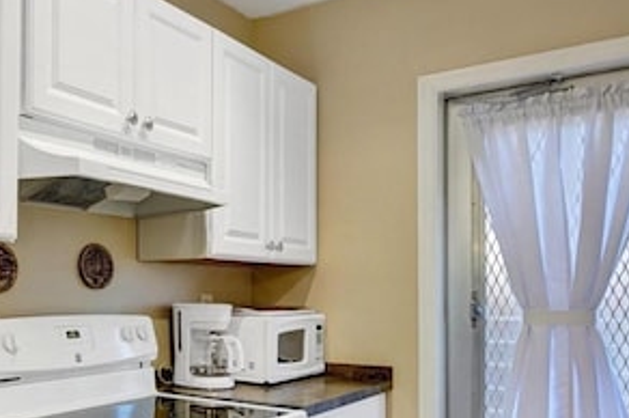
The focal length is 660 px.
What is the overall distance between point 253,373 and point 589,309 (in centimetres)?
115

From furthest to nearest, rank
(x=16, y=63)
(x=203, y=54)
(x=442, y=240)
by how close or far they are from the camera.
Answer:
(x=442, y=240)
(x=203, y=54)
(x=16, y=63)

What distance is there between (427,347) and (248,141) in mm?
1035

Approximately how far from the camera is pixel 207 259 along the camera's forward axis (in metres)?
2.38

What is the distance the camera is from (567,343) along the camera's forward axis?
2452 millimetres

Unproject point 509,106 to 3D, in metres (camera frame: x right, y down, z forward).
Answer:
(0.67, -0.35, 2.70)

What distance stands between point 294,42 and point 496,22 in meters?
0.82

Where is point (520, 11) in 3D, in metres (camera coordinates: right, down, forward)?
(0.69, -0.68, 2.70)

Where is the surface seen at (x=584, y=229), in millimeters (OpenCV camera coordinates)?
(874, 88, 2481)

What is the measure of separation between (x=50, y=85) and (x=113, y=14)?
342mm

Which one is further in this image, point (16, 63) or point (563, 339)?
point (563, 339)

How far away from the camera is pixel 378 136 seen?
285 centimetres

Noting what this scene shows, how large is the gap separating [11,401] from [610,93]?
2196 mm

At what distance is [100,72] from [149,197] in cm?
48

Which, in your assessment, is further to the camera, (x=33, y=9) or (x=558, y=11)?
(x=558, y=11)

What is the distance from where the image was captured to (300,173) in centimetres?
280

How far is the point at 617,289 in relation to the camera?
2.49 metres

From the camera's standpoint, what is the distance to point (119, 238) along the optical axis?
2.32 meters

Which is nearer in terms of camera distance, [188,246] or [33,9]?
[33,9]

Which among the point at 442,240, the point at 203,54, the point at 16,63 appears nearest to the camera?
the point at 16,63

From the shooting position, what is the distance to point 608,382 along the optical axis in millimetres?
2413

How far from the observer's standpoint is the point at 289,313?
260 cm

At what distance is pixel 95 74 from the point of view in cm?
180
